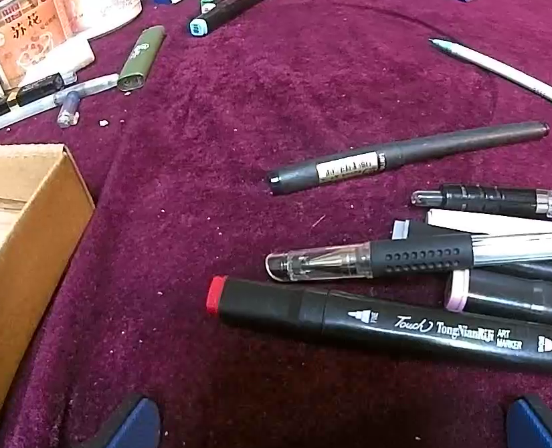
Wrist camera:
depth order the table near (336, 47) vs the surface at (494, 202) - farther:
table near (336, 47)
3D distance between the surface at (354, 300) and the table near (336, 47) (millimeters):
196
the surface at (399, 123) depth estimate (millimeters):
190
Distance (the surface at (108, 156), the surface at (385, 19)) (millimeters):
223
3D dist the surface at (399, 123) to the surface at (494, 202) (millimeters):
70
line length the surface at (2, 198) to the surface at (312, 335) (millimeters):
159
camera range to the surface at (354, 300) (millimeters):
112
